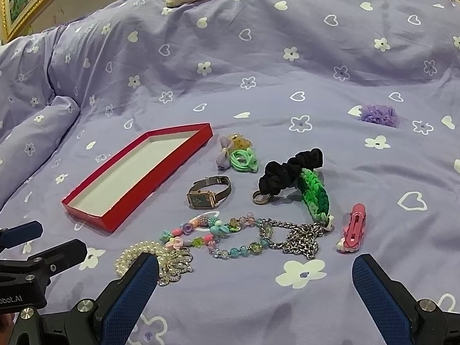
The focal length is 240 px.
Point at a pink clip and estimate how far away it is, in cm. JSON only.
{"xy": [354, 227], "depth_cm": 22.0}
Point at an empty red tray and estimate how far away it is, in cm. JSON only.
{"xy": [120, 219], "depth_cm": 30.0}
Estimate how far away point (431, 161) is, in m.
0.280
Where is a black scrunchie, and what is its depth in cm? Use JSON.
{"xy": [290, 168], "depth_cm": 27.4}
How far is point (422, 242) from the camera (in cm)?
18.3
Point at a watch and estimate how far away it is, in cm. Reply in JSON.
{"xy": [208, 192], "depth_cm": 29.9}
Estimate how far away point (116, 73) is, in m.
0.643
